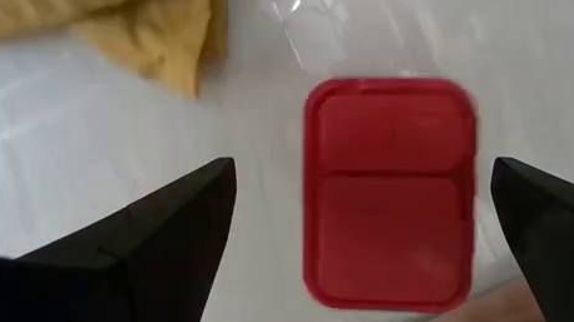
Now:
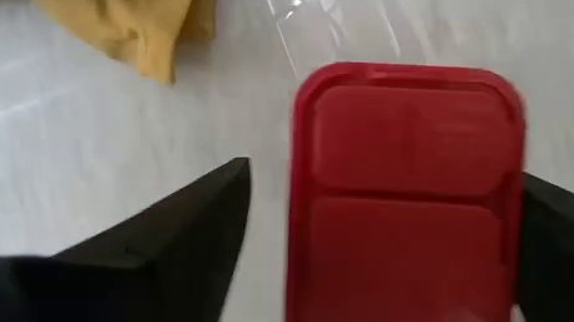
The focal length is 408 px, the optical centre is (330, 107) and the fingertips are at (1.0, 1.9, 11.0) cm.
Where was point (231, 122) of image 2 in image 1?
[249, 122]
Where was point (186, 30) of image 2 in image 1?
[205, 51]
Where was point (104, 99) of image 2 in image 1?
[141, 112]
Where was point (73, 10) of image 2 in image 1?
[112, 43]
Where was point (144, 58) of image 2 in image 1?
[173, 77]
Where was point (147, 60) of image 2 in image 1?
[175, 79]
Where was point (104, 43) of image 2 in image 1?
[139, 67]
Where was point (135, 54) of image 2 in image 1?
[165, 75]
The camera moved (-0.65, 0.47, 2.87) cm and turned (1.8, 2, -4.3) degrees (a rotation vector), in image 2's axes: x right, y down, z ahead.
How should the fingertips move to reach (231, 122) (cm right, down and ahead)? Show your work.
Match in image 1: (249, 122)
Lens distortion: small
Without the rotation = (249, 122) rotated by (-1.8, -2, 4.3) degrees = (233, 128)
Parallax in y = 128 - 122 = 6 px, too small to triangulate
Estimated depth ≈ 16.2 cm
Right of the camera = (x - centre x) × depth / focal length = (231 - 330) × 16.2 / 408 = -3.9 cm
Down from the camera = (y - centre y) × depth / focal length = (122 - 107) × 16.2 / 408 = 0.6 cm
From the fingertips = (right, down, depth) - fingertips = (-3.9, 0.6, 16.2) - (1.0, 1.9, 11.0) = (-4.9, -1.3, 5.2) cm
Between the fingers? no
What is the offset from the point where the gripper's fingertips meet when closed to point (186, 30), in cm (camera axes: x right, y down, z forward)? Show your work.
Match in image 1: (205, 51)
Lens distortion: small
Without the rotation = (205, 51) rotated by (-1.8, -2, 4.3) degrees = (194, 54)
Parallax in y = 54 - 30 = 24 px
Pixels from centre = 54 - 107 = -53 px
Depth = (focal length × move down - pixels from centre × move ahead) / parallax = (408 × 0.47 - (-53) × 2.87) / 24 = (191.76 - (-152.11)) / 24 = 343.87 / 24 = 14.3 cm
Right of the camera = (x - centre x) × depth / focal length = (186 - 330) × 14.3 / 408 = -5.0 cm
Down from the camera = (y - centre y) × depth / focal length = (30 - 107) × 14.3 / 408 = -2.7 cm
From the fingertips = (right, down, depth) - fingertips = (-5.0, -2.7, 14.3) - (1.0, 1.9, 11.0) = (-6.0, -4.6, 3.3) cm
Between the fingers? no
